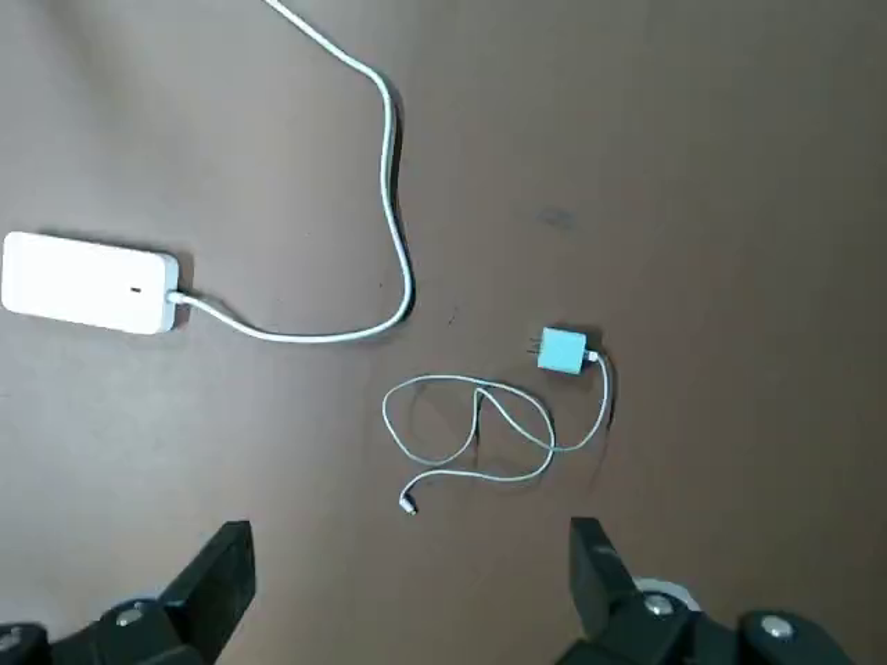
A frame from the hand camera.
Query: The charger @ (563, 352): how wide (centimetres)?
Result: 5.0
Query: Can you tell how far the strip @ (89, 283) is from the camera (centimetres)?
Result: 57.3
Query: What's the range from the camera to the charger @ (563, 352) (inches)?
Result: 21.8
